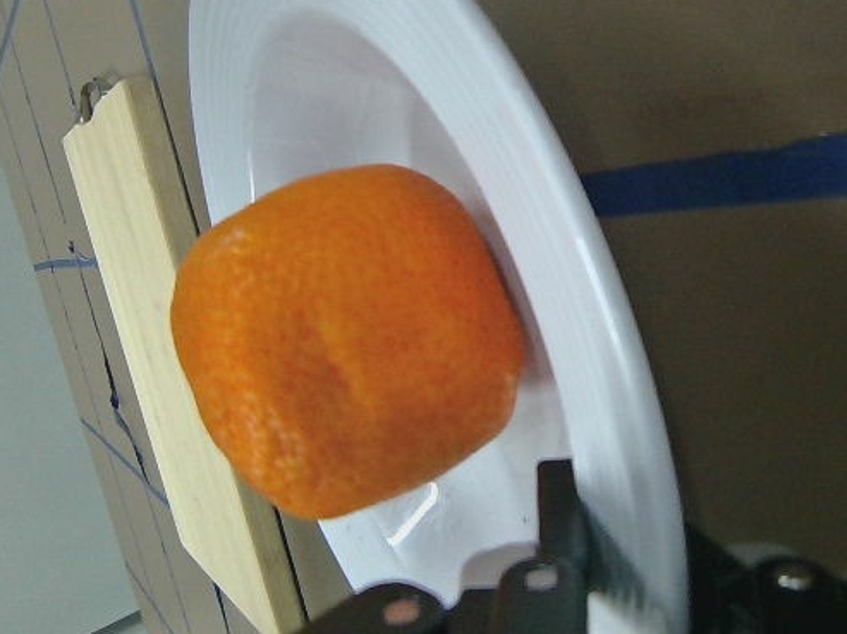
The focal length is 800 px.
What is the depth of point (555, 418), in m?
0.184
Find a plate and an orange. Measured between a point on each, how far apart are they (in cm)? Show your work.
Plate: pixel (346, 52), depth ≈ 18.8 cm
Orange: pixel (349, 334), depth ≈ 14.7 cm
Offset across the image ≈ 6.2 cm
Depth offset = 18.8 − 14.7 = 4.1 cm
Straight-line distance = √(offset across the image² + depth offset²) = √(6.2² + 4.1²) = 7.4 cm
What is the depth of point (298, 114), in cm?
22.0
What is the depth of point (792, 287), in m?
0.135
